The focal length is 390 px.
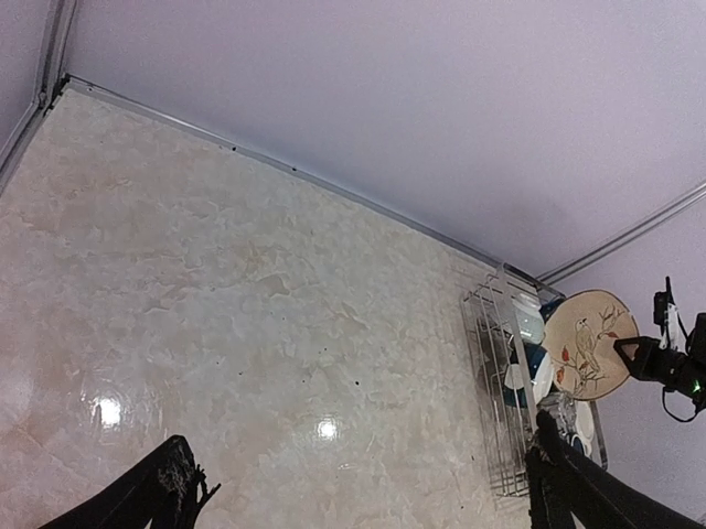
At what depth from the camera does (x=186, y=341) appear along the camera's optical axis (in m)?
0.357

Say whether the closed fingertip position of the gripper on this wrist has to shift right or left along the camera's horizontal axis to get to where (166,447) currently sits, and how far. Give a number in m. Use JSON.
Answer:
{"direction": "left", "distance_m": 0.049}

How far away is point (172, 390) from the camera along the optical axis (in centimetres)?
32.4

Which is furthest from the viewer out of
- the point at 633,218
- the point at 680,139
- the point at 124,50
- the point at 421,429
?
the point at 633,218

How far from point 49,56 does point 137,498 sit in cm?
51.9

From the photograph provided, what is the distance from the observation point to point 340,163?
23.66 inches

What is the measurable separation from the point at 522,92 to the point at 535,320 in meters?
0.378

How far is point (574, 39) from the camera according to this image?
406mm

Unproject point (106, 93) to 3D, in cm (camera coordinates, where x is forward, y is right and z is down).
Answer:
(42.1, -33.8, -23.5)

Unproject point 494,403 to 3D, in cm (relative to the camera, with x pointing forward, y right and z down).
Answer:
(62.8, 24.7, 24.4)

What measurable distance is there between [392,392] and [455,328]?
0.208 m

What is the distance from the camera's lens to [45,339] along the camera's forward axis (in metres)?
0.263

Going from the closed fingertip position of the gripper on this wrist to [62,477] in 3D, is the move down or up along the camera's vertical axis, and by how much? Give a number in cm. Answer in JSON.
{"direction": "down", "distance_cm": 12.2}

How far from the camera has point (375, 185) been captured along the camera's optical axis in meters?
0.653

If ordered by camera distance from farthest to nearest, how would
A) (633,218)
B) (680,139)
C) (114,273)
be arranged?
(633,218) → (680,139) → (114,273)

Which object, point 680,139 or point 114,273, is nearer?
point 114,273

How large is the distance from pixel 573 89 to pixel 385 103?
29.1 cm

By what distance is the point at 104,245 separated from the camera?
0.339 metres

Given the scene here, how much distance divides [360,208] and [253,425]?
1.282 ft

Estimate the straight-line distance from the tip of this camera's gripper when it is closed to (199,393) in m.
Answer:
0.296

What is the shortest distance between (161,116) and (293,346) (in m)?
0.355

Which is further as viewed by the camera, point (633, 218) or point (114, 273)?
point (633, 218)

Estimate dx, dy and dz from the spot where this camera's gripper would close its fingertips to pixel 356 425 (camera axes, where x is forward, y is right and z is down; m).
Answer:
(0.342, 0.002, 0.140)

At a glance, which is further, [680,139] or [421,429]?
[680,139]

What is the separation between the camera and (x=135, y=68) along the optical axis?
404 millimetres

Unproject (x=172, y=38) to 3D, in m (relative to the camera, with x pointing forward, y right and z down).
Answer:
(0.374, -0.216, -0.270)

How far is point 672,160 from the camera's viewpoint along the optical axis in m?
0.620
